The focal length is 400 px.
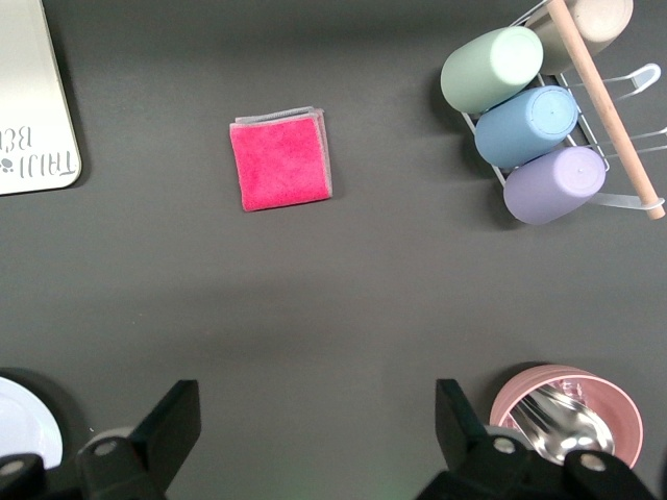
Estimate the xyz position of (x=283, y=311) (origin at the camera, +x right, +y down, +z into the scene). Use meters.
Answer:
(-0.077, 0.089, 0.593)

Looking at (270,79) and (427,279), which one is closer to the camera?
(270,79)

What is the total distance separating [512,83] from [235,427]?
60.2 centimetres

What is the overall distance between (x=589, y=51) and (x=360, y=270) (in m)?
0.363

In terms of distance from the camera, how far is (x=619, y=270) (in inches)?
22.67

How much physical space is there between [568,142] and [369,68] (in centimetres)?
28.3

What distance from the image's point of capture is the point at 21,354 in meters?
0.616

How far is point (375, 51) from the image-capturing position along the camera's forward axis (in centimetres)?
52.3

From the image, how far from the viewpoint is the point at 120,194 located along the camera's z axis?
0.563 m

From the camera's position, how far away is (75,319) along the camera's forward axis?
602 millimetres

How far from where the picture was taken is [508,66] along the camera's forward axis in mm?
384

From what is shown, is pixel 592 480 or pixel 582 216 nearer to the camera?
pixel 592 480

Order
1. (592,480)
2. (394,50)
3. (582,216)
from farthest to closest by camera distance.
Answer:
1. (582,216)
2. (394,50)
3. (592,480)

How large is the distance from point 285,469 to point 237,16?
668mm

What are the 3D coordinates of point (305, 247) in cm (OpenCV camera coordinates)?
(-4.4, -0.6, 57.4)

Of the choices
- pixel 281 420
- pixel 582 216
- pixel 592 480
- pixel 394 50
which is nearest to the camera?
pixel 592 480

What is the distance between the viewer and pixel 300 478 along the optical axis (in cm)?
64.6

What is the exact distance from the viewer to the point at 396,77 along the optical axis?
0.529 m

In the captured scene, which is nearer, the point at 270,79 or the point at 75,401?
the point at 270,79

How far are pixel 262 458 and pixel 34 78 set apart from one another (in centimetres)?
63.9

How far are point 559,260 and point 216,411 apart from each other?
22.13 inches

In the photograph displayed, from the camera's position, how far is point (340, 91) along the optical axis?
0.533m

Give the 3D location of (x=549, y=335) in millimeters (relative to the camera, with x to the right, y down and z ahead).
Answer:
(316, 125, 594)
